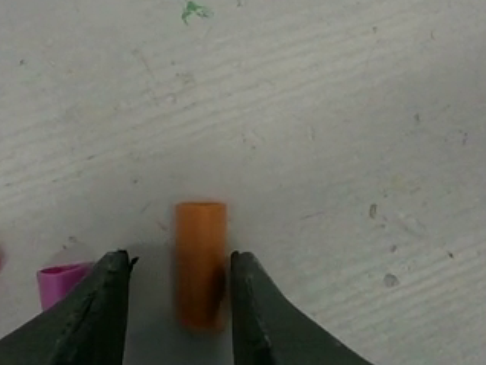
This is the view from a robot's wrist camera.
Query: Can you estimate how wide the orange pen cap actually is, in cm? Number only.
Result: 1.3
Query: Please estimate the real-world length of the orange pen cap, taking its longest visible dimension. (Unit: cm) Number only.
Result: 3.2
Query: Find the depth of the orange pen cap. (Unit: cm) Number only.
Result: 14.7
